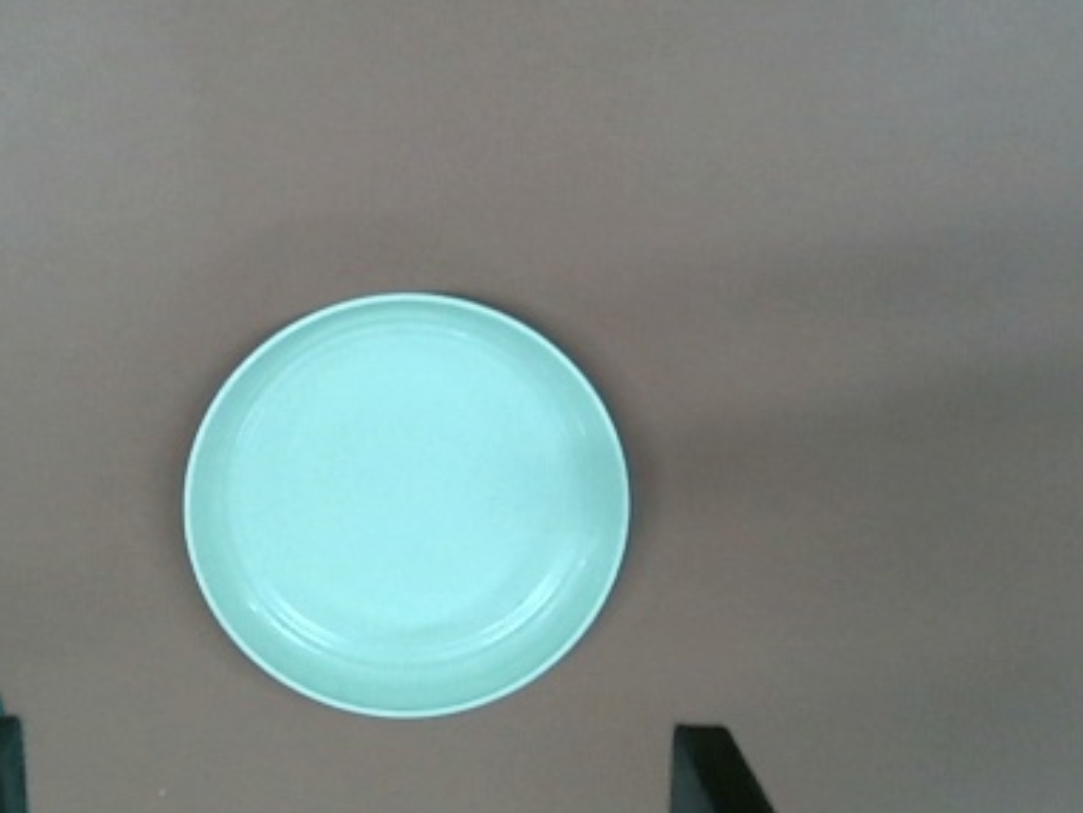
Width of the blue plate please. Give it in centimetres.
19.8
